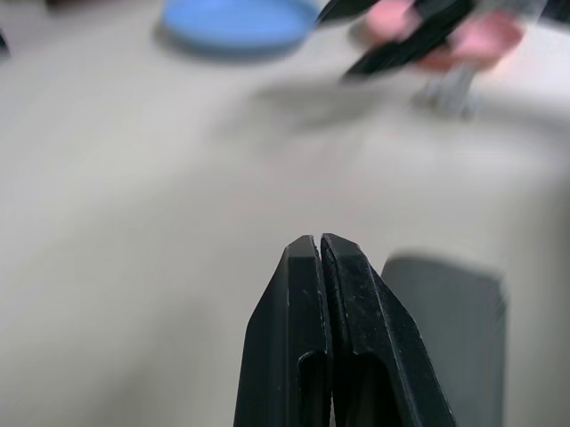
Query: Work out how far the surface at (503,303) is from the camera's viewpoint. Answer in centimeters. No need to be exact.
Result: 19
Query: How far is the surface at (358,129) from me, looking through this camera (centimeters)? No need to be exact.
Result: 31
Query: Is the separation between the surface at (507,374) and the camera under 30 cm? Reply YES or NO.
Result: YES.
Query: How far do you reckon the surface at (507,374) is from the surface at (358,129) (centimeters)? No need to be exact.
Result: 22
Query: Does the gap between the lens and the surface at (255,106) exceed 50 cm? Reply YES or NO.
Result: NO.
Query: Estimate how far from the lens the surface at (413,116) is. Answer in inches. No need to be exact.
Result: 13
